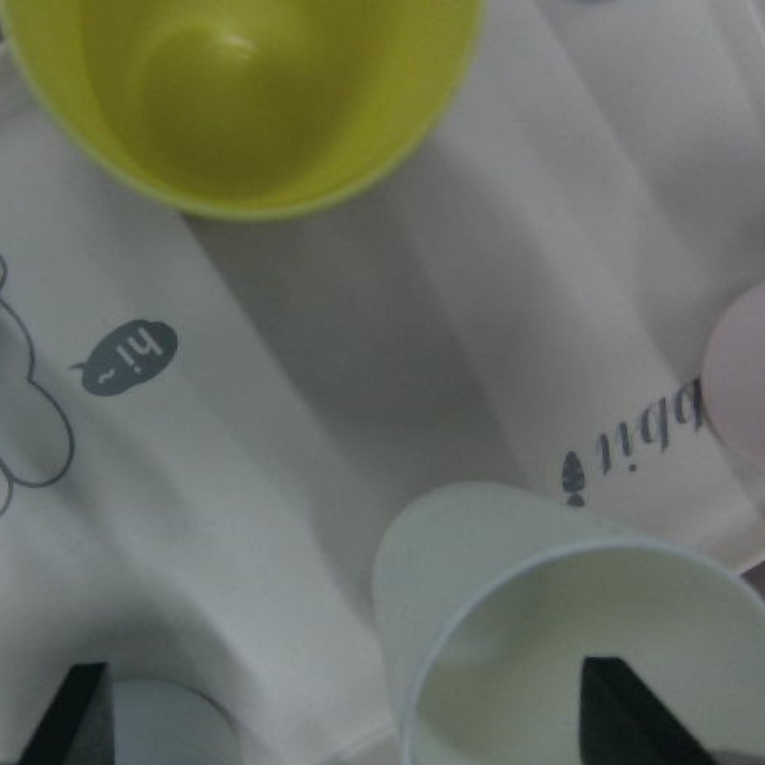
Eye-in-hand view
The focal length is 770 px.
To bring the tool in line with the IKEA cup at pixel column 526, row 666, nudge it right.
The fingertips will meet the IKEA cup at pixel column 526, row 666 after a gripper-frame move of 57 mm to the right, 24 mm down and 56 mm forward.
